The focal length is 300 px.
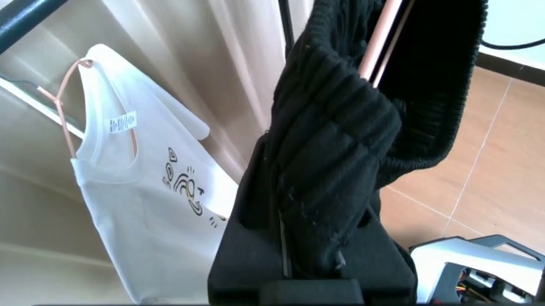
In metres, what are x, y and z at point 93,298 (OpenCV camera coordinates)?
(-0.461, 0.376, 0.754)

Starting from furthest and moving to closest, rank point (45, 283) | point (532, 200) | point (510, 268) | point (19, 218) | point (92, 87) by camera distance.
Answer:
point (532, 200) → point (510, 268) → point (45, 283) → point (19, 218) → point (92, 87)

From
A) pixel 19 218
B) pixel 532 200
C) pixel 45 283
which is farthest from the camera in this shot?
pixel 532 200

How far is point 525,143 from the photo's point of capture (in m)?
1.265

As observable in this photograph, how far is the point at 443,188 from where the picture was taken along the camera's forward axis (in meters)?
1.253

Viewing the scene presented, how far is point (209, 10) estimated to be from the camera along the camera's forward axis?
0.650 metres

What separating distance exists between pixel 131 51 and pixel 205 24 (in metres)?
0.204

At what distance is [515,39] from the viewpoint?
127.6cm

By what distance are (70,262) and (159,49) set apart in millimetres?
503

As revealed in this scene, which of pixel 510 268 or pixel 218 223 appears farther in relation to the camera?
pixel 510 268

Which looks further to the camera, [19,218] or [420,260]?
[420,260]

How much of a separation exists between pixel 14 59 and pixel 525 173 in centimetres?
163.3

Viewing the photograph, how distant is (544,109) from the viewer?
131.1 centimetres

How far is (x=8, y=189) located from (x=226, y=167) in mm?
615

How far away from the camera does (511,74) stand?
139.8 centimetres

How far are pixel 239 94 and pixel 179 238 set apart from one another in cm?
56.9

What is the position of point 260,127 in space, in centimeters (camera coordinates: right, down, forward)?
(-4.3, -9.9, 111.8)

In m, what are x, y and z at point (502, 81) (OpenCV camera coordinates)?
(1.115, -0.345, 1.416)

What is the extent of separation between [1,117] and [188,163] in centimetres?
32.1

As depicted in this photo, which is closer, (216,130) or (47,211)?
(47,211)

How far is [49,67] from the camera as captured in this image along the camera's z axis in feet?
1.450

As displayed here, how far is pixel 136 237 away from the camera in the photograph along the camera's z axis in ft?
1.079

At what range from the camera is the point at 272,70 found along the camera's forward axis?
1072 millimetres
